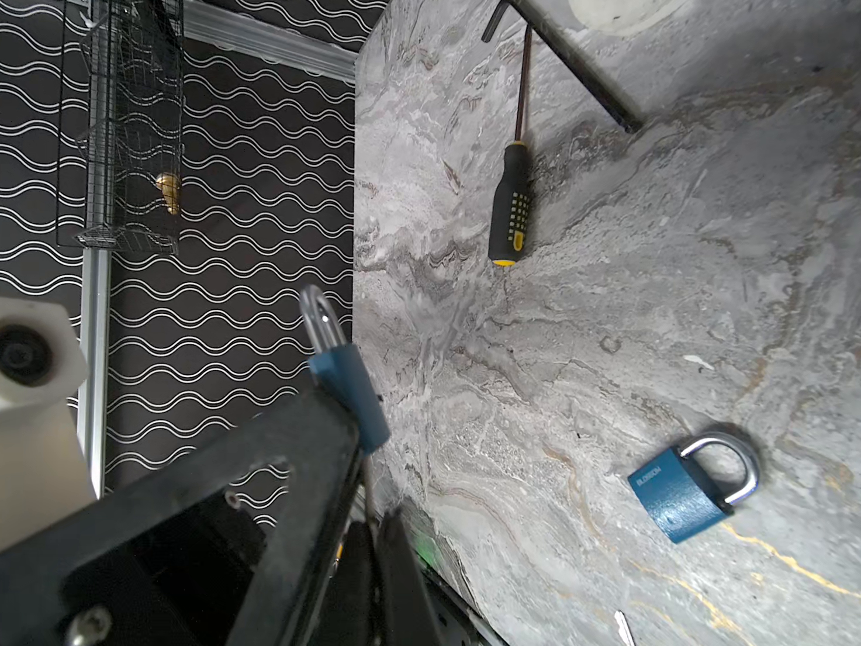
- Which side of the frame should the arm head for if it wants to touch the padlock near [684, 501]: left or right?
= right
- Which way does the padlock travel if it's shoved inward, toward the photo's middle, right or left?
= left
